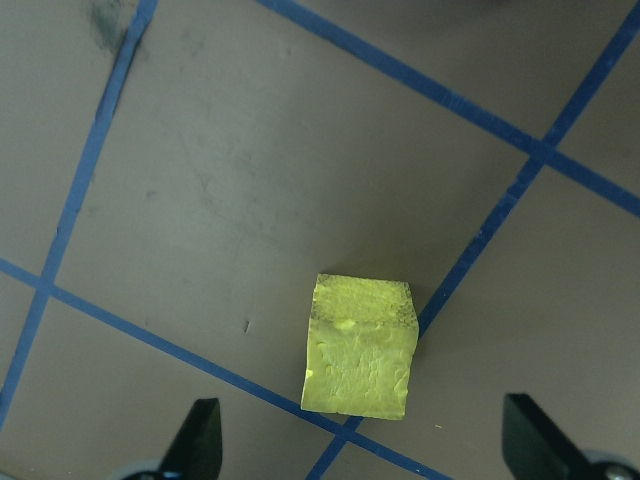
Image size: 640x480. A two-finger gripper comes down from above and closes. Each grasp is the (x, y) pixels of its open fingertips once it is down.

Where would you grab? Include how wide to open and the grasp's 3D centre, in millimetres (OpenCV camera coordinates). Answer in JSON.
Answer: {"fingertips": [[294, 335], [423, 348]], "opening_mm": 80, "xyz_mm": [20, 64, 284]}

